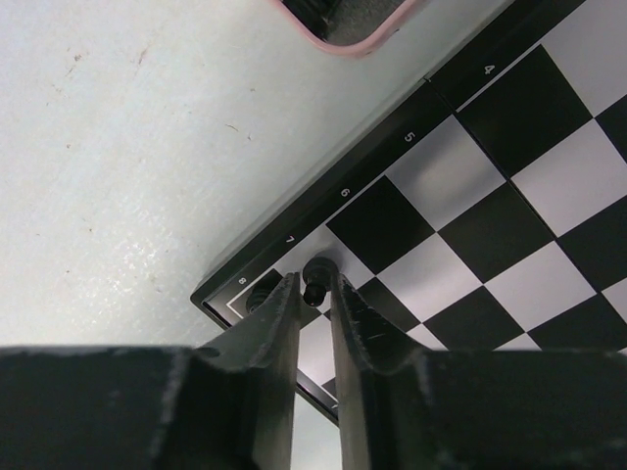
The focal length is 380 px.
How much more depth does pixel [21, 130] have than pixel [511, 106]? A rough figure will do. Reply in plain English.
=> The additional distance from the camera to pixel [21, 130], beyond pixel [511, 106], is 46 millimeters.
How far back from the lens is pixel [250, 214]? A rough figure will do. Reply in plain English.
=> The camera sees pixel [250, 214] at a depth of 178 millimeters.
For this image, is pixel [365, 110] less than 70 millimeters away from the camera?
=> nope
